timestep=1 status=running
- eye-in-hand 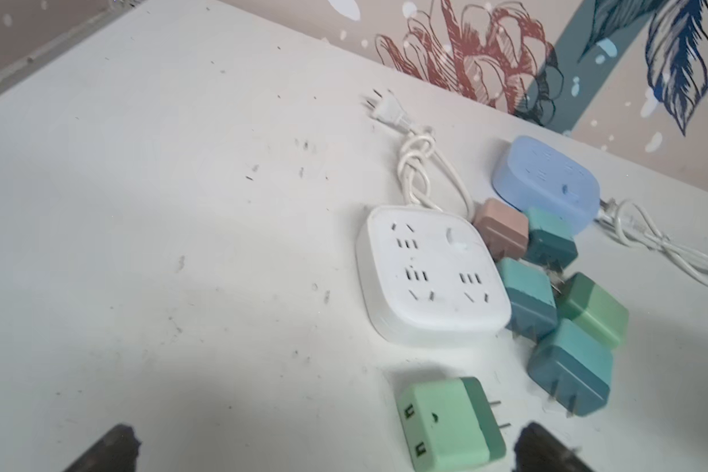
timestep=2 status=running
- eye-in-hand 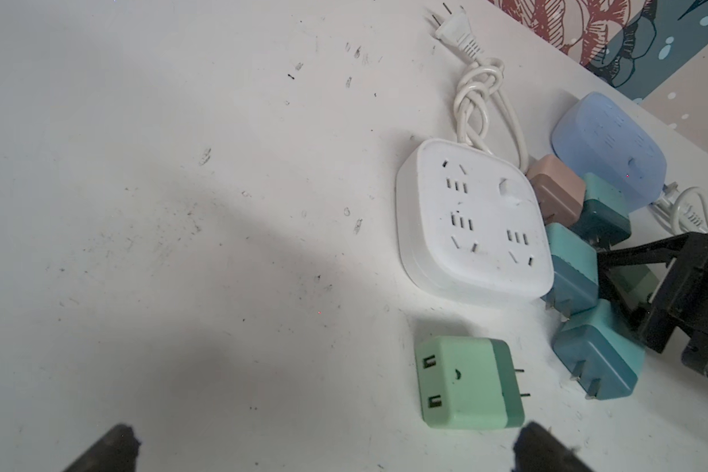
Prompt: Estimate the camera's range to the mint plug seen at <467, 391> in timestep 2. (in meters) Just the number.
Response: 0.189

